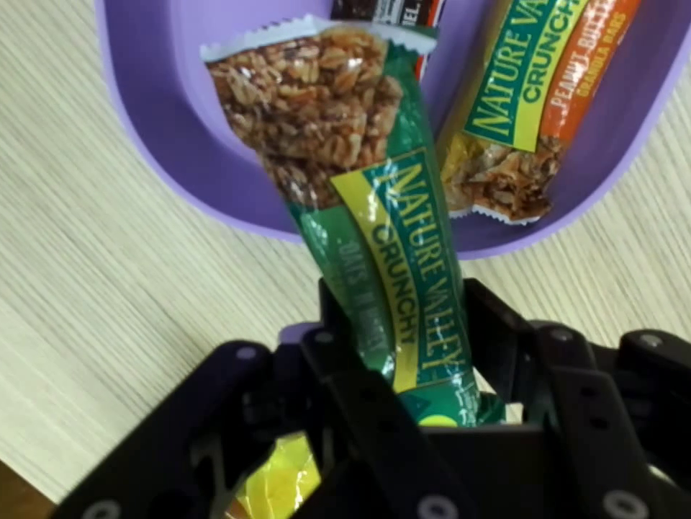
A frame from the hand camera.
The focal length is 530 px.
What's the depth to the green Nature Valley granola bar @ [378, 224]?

13.4 centimeters

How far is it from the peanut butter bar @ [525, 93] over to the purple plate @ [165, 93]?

12.6 centimeters

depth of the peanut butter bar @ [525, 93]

17.2 centimeters

